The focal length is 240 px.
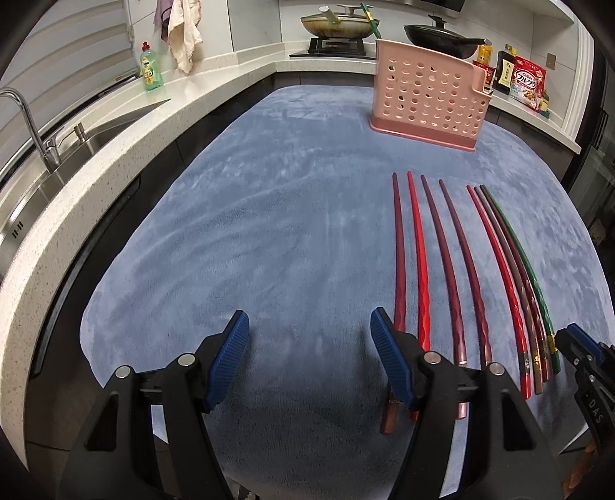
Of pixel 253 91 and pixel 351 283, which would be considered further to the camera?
pixel 253 91

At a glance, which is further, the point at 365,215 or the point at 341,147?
the point at 341,147

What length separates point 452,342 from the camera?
0.435 ft

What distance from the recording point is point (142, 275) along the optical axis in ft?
0.561

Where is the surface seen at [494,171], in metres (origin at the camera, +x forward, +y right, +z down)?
(0.264, 0.285, -0.120)

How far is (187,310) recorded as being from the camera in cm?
15.3

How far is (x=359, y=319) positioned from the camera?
14.8cm

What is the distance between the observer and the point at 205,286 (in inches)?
6.51

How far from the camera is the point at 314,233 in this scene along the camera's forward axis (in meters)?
0.192

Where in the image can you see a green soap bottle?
(151, 69)

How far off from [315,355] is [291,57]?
90.1 centimetres

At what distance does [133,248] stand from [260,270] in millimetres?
142

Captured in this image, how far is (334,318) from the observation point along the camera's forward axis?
0.149 meters

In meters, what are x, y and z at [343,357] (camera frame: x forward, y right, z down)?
(0.133, 0.022, 0.066)

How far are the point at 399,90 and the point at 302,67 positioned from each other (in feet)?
1.658

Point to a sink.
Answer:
[102, 138]

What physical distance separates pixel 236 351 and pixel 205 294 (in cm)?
7.7

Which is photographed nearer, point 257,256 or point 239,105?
point 257,256

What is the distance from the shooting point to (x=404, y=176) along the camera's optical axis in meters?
0.241
